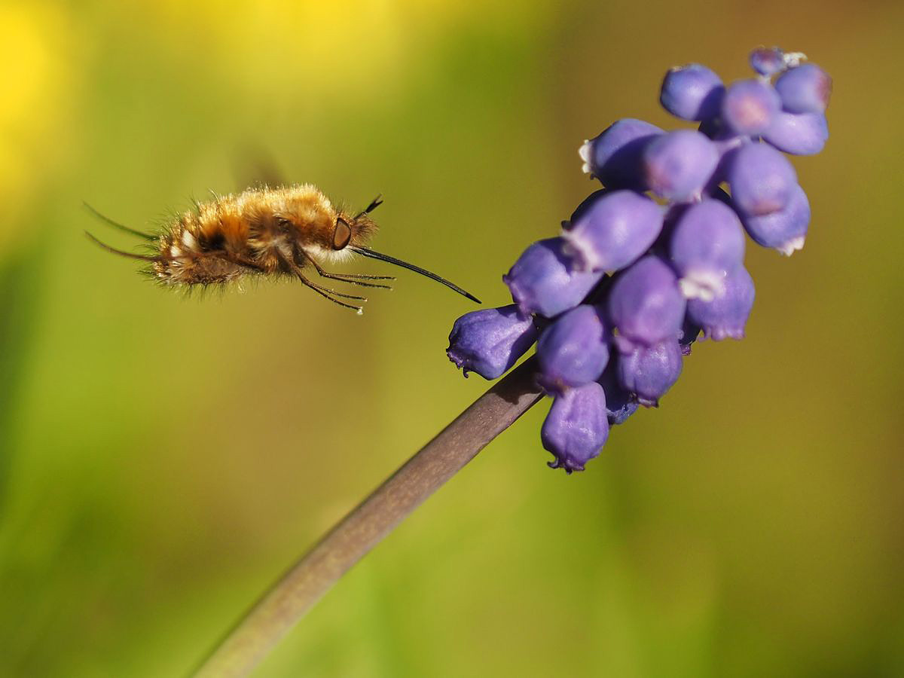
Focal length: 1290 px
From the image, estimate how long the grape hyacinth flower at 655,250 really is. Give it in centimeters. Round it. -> 2
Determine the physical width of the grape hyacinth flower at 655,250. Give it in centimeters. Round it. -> 1
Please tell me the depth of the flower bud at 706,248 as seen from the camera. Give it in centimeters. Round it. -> 6
